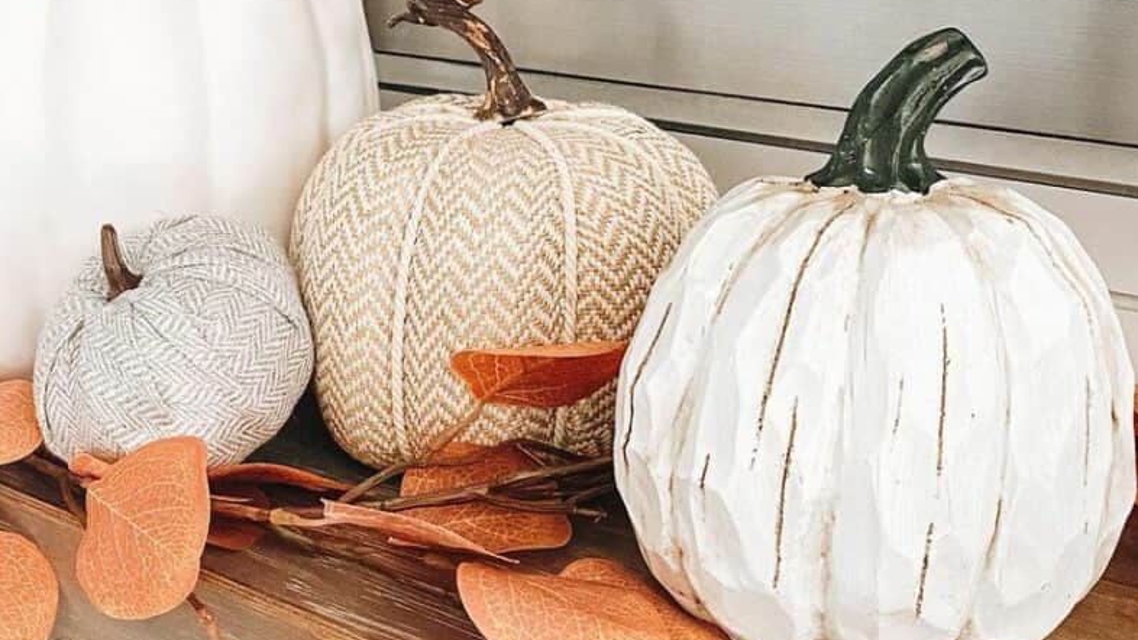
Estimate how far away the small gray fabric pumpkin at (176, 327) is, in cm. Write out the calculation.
Endpoints: (36, 350), (314, 350)
True span ≈ 8.4 cm
Apparent span = 314 - 36 = 278 px
Focal length ≈ 1670 px
Depth = focal length × true span / apparent span = 1670 × 8.4 / 278 = 50.5 cm
